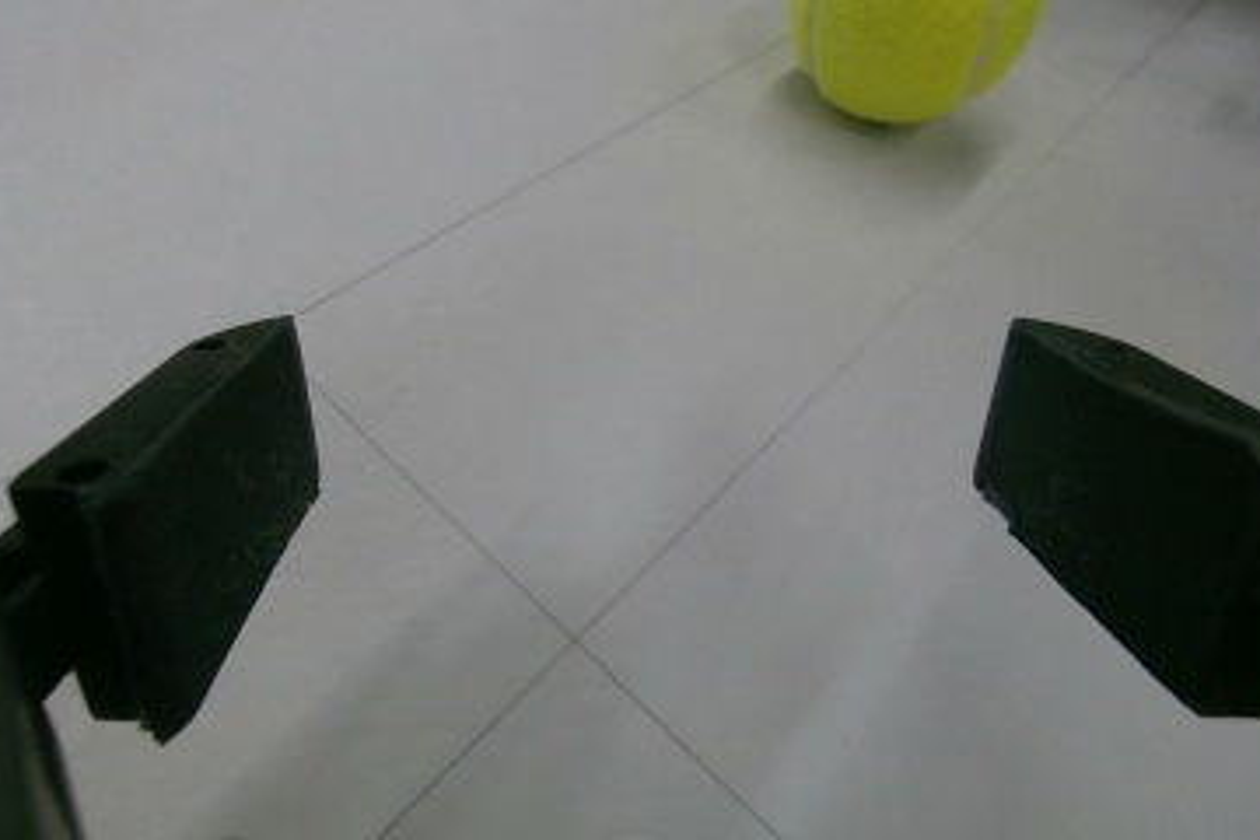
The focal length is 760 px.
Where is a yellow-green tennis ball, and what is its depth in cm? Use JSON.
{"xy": [901, 57], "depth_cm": 19.6}
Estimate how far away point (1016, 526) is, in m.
0.09
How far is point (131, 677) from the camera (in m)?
0.07
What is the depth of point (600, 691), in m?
0.12
